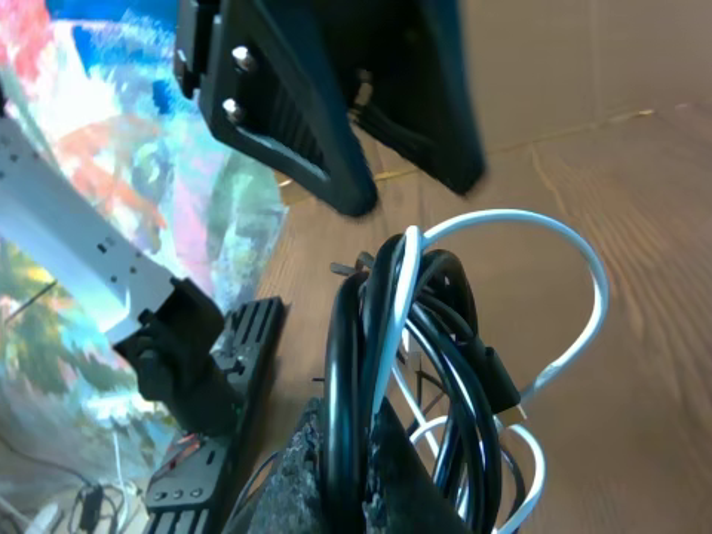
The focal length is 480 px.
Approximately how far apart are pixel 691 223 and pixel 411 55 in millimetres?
524

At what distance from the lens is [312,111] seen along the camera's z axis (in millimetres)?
143

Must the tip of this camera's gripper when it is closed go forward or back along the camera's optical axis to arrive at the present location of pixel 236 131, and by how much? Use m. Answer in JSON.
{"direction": "forward", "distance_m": 0.078}

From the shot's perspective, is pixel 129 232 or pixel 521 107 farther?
pixel 129 232

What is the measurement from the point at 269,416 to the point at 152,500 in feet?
0.437

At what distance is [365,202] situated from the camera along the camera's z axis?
14.1 centimetres

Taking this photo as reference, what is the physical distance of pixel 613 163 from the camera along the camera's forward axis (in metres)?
0.726

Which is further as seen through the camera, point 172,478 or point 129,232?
point 129,232

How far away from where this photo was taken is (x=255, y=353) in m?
0.557

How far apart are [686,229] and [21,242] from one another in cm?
66.2

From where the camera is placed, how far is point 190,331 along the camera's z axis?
0.422m

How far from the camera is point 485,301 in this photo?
555 mm

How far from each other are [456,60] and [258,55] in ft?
0.233

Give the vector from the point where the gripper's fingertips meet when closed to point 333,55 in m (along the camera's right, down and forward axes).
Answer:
(-0.005, -0.116, 0.091)

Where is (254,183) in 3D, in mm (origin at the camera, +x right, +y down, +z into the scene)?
(-208, -171, 975)

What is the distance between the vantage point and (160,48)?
0.844 m

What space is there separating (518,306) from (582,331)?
0.074m

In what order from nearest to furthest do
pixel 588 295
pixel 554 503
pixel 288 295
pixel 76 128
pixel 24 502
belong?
1. pixel 554 503
2. pixel 588 295
3. pixel 288 295
4. pixel 76 128
5. pixel 24 502

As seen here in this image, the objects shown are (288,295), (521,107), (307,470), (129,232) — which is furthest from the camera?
(129,232)

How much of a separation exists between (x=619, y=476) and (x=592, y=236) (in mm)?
323

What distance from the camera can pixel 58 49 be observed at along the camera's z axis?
848 mm

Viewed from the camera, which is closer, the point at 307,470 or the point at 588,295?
the point at 307,470

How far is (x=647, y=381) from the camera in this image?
41.1 centimetres

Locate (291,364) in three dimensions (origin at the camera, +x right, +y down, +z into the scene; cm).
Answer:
(-7.6, 11.4, 56.5)

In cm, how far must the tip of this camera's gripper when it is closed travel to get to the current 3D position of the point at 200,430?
41.1

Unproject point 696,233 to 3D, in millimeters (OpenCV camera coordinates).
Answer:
(379, -37, 545)

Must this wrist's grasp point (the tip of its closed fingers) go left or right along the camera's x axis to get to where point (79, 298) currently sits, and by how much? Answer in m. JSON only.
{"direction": "left", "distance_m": 0.223}
